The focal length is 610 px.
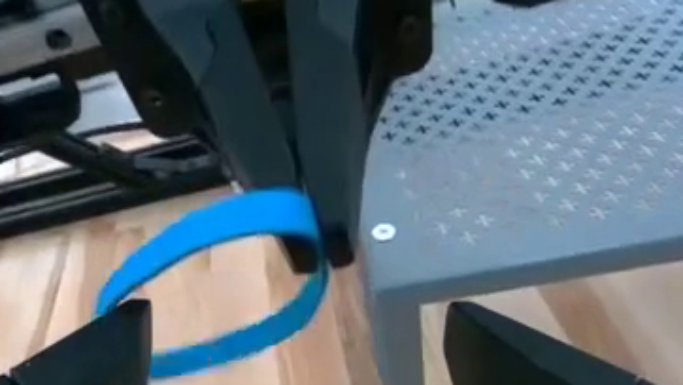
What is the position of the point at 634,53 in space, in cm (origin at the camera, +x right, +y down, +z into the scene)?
(14.4, -6.8, 33.5)

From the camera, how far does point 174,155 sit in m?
0.581

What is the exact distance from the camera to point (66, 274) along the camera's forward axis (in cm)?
49.9

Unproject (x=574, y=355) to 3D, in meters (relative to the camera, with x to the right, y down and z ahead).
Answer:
(0.030, 0.022, 0.086)

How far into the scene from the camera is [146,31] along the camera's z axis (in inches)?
5.17

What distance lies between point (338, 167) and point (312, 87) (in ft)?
0.051

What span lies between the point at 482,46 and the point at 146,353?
312mm

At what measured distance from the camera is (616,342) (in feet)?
1.253

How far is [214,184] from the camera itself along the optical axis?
56.4 centimetres

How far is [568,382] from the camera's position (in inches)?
3.03

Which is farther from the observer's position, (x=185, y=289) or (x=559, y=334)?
(x=185, y=289)

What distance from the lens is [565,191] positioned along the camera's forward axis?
258mm

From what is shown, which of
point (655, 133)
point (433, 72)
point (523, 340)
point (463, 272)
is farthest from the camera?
point (433, 72)

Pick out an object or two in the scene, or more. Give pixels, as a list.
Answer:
- blue rubber band (225, 285)

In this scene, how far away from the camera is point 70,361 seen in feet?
0.238

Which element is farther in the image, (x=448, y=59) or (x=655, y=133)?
(x=448, y=59)

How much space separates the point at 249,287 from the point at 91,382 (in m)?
0.393

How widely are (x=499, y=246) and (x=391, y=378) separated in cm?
7.6
